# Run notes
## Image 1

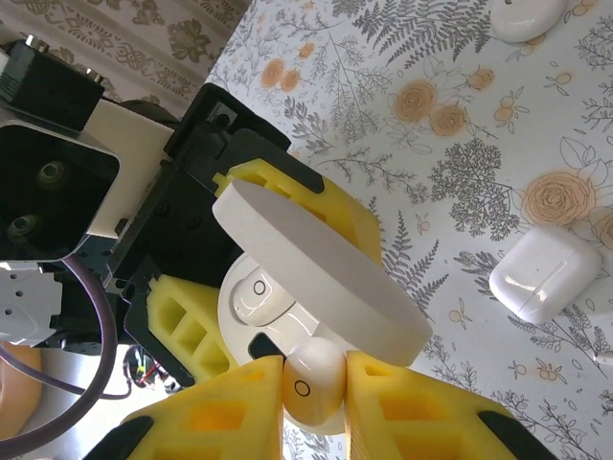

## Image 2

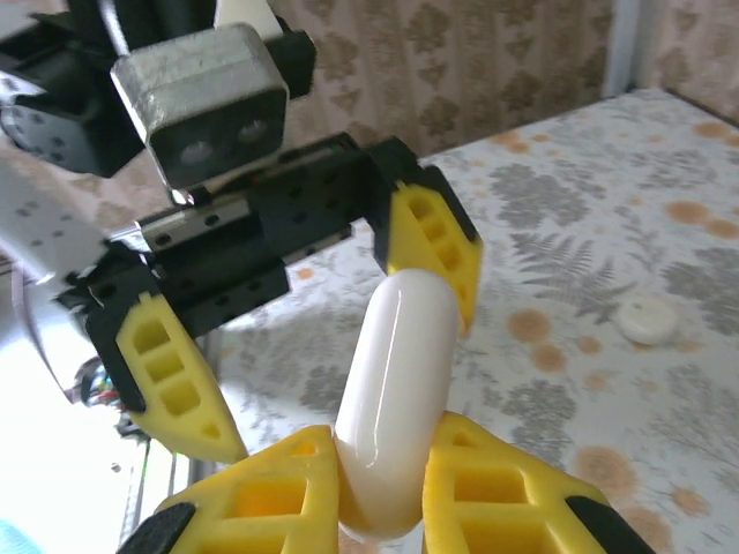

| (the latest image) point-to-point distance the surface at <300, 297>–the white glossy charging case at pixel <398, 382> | 466 mm |
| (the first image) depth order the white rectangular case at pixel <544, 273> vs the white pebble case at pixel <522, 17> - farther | The white pebble case |
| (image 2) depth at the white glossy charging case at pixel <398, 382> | 86 mm |
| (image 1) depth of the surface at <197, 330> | 125 mm |
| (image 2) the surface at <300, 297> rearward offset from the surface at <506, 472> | 472 mm |
